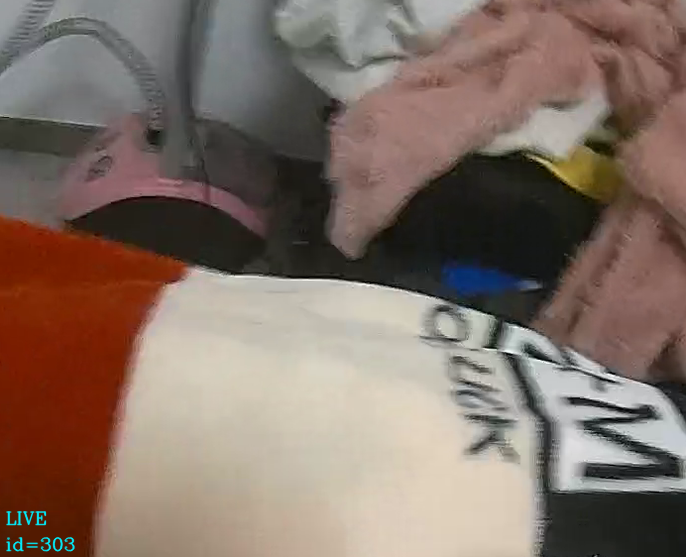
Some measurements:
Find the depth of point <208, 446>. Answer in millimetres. approximately 141 millimetres
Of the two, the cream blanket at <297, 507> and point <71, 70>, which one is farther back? point <71, 70>
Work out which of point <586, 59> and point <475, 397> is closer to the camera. point <475, 397>
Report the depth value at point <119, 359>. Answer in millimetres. approximately 148 millimetres
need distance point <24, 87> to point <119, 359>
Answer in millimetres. approximately 1237 millimetres
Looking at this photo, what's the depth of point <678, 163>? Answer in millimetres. approximately 639 millimetres
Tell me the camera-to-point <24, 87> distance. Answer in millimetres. approximately 1208 millimetres
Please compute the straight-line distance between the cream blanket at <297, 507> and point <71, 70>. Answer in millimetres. approximately 1220 millimetres
